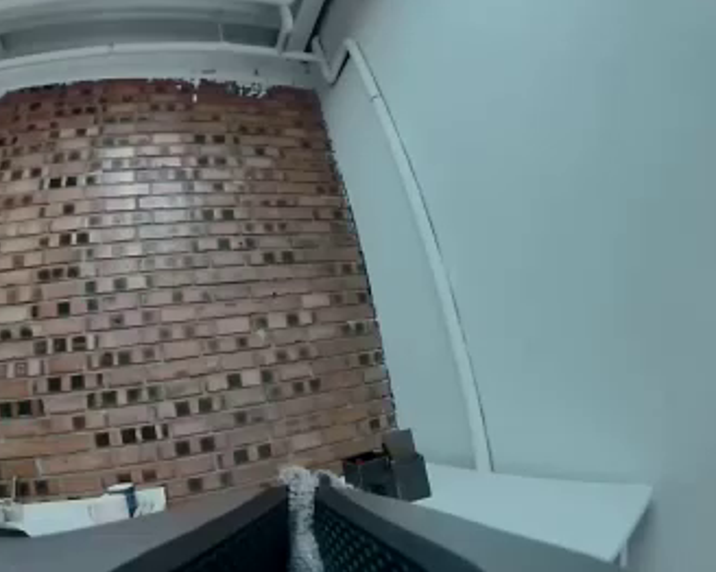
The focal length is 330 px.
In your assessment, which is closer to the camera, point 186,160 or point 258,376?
point 258,376

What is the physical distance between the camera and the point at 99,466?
660 millimetres

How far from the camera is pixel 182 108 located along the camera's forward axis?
46.09 inches

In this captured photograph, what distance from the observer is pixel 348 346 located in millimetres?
1129

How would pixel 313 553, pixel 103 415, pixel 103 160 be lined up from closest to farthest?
pixel 313 553
pixel 103 415
pixel 103 160

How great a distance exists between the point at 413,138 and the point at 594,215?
589mm

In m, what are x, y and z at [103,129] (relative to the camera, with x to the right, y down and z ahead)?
(-0.938, -0.634, 0.998)

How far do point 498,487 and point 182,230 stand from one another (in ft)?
3.798

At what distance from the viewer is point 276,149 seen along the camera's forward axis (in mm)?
1281

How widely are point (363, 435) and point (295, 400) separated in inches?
10.56

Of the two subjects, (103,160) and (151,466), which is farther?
(103,160)

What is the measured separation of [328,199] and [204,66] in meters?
0.876

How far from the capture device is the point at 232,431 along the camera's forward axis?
34.16 inches

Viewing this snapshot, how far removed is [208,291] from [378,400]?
27.06 inches

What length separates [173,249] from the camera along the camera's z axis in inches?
38.19

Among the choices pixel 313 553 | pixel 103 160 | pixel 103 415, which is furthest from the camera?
pixel 103 160

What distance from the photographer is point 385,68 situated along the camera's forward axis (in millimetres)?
1054

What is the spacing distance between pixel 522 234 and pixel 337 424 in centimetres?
77.6

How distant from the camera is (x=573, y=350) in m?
0.593

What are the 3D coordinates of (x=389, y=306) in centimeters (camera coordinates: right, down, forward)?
(11.1, 7.1, 114.7)

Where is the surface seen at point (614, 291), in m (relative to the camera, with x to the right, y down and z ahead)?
(0.453, -0.002, 0.522)

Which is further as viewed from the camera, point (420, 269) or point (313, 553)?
point (420, 269)

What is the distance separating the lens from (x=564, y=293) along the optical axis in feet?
2.004
